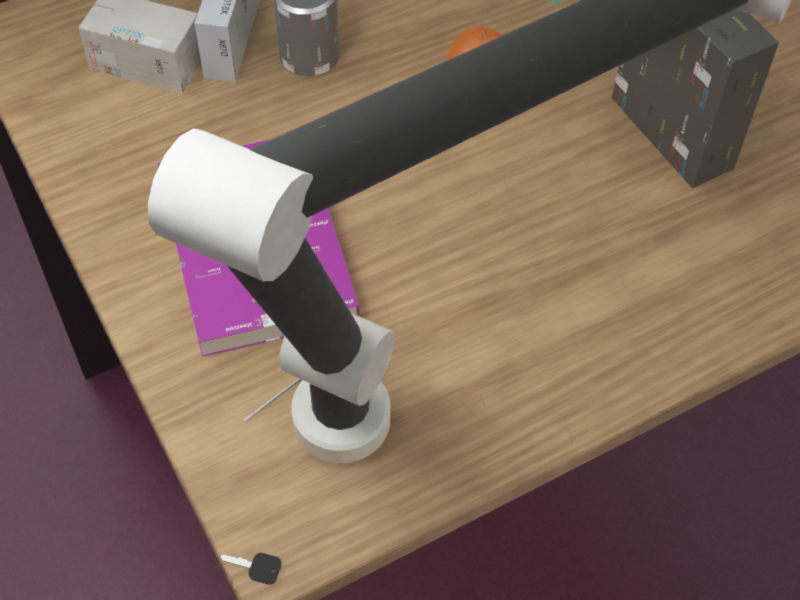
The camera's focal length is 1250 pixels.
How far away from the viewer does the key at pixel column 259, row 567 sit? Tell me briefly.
1.17 m.
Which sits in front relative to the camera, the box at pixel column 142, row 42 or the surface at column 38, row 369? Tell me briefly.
Looks like the box at pixel column 142, row 42.
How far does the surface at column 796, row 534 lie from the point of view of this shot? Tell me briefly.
Depth: 2.15 m.
